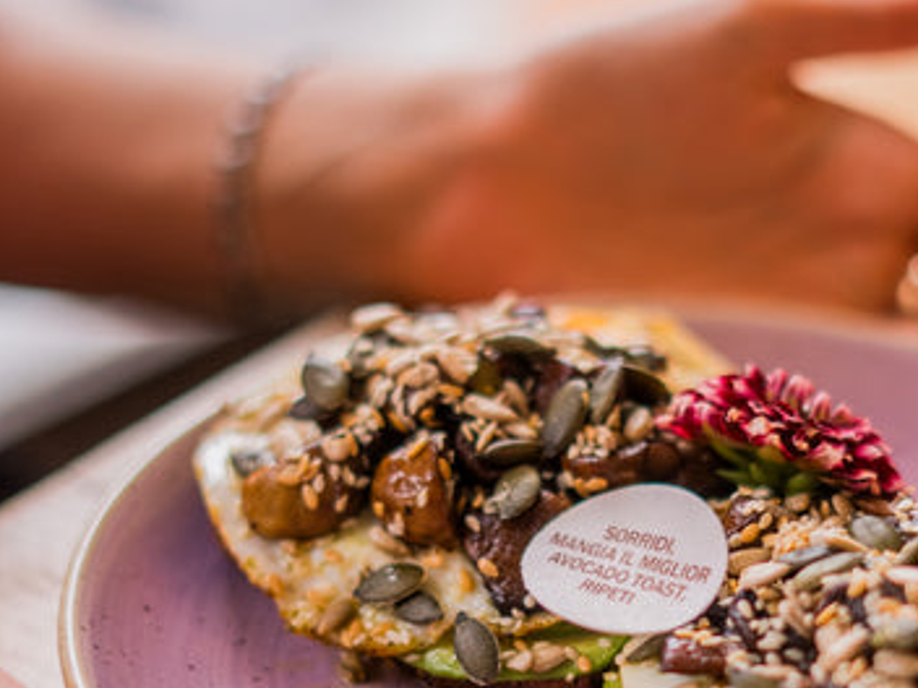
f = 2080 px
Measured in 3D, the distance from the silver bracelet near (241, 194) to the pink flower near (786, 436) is 22.3 cm.
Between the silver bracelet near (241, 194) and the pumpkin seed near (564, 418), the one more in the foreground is the pumpkin seed.
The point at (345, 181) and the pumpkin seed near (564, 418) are 18.4 cm apart.
